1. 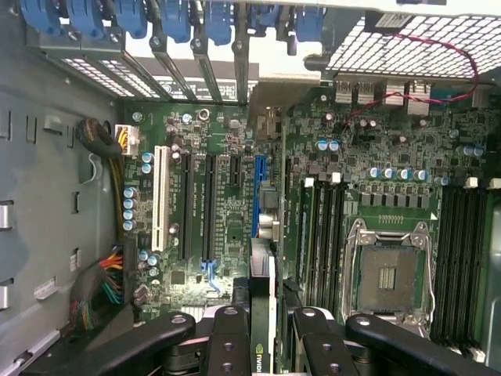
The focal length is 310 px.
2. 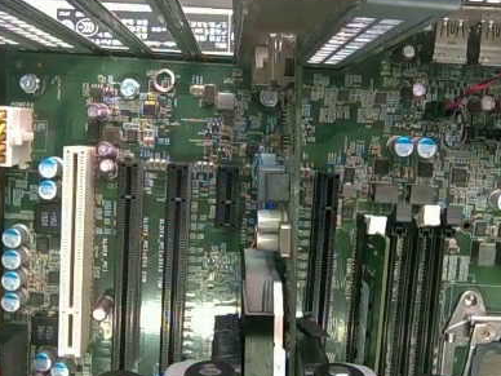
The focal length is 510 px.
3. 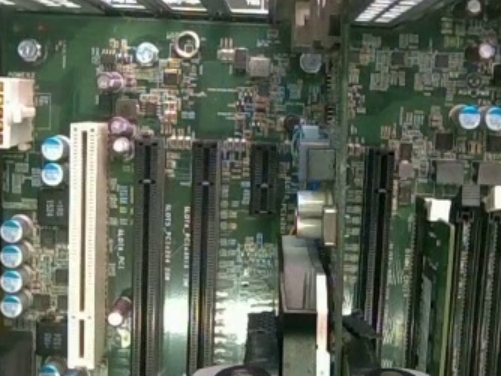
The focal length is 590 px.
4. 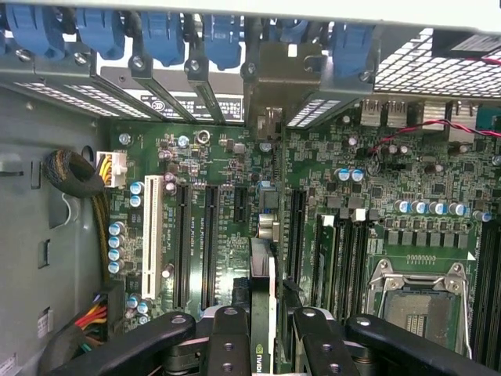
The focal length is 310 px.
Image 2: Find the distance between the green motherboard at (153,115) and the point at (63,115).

They're about 1.5 inches apart.

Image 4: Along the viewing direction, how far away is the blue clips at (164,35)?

3.7 inches, roughly.

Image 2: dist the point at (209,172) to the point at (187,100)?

Roughly 1.2 inches.

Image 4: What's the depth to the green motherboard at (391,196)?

The camera is 8.8 inches from the green motherboard at (391,196).

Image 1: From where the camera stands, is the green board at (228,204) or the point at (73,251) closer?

The point at (73,251), I think.

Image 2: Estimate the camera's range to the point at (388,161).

Somewhere near 8.5 inches.

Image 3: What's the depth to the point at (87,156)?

Approximately 8.0 inches.

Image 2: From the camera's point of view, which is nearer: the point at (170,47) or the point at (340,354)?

That would be the point at (170,47).

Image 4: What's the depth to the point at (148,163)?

Close to 8.7 inches.

